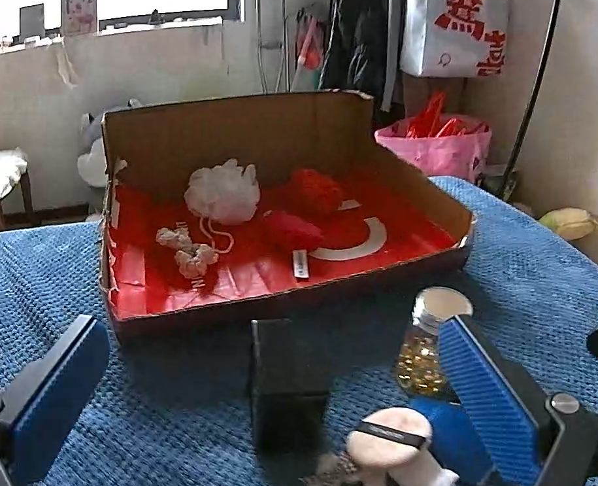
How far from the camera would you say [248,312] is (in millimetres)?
336

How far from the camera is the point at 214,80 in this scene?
1.954 meters

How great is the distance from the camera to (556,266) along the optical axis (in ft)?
1.452

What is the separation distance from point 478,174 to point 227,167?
36.02 inches

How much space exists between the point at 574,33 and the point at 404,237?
1.000m

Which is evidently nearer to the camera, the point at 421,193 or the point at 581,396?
the point at 581,396

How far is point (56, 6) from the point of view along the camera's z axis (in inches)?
62.19

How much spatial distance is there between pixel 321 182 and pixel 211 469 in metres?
0.370

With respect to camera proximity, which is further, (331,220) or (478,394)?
(331,220)

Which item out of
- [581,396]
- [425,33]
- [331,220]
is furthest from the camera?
[425,33]

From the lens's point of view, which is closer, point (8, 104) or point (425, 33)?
point (425, 33)

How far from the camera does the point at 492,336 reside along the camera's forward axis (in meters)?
0.346

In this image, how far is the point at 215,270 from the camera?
1.351 ft

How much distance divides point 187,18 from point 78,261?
6.181ft

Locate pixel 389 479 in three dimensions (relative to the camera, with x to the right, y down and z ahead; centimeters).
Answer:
(6.2, 15.9, 23.1)

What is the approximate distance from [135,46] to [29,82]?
2.037 feet

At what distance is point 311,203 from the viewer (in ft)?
1.665

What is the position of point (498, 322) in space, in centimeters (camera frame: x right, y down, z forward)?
(20.1, 8.3, 36.4)

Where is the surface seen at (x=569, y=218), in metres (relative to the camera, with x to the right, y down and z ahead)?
(0.788, -0.049, 0.970)

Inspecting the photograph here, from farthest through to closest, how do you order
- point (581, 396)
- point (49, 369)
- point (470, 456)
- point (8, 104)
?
point (8, 104), point (581, 396), point (470, 456), point (49, 369)

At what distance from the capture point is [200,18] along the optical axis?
1.849m

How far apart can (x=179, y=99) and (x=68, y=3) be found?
84.5 cm

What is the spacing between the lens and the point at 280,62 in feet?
6.523
